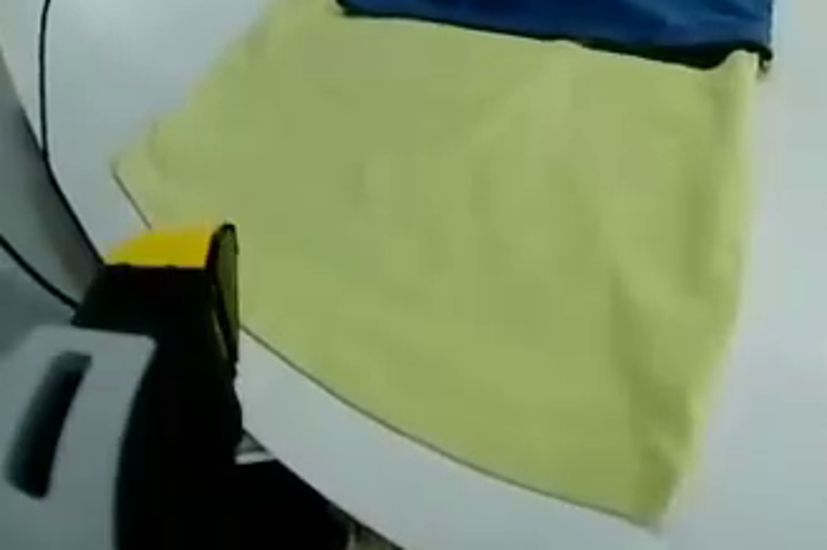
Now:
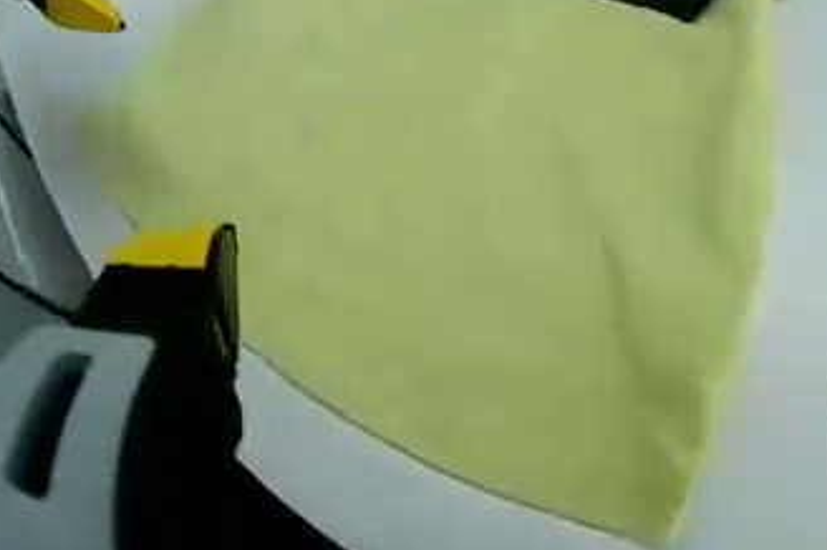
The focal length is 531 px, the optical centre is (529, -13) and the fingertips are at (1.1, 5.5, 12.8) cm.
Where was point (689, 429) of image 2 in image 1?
[679, 433]
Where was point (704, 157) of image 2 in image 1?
[691, 210]
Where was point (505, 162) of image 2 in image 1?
[519, 205]
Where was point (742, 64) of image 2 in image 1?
[726, 135]
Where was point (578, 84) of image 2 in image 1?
[583, 141]
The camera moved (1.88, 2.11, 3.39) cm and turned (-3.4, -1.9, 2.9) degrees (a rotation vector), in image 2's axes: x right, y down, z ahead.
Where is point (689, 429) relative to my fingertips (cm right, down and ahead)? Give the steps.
In image 1: (679, 433)
Lens distortion: too large to triangulate
Depth by eye ~ 11.0 cm
Right of the camera ~ 4.7 cm
Down from the camera ~ 12.9 cm
From the fingertips = (right, down, depth) - fingertips = (4.7, 12.9, 11.0) - (1.1, 5.5, 12.8) = (3.6, 7.4, -1.8) cm
Is that point where the fingertips would close? no
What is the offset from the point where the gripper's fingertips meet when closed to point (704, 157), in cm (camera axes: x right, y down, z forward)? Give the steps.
In image 1: (691, 210)
Lens distortion: too large to triangulate
Depth by eye ~ 18.0 cm
Right of the camera ~ 6.4 cm
Down from the camera ~ 6.2 cm
From the fingertips = (right, down, depth) - fingertips = (6.4, 6.2, 18.0) - (1.1, 5.5, 12.8) = (5.3, 0.7, 5.2) cm
Is that point where the fingertips would close? no
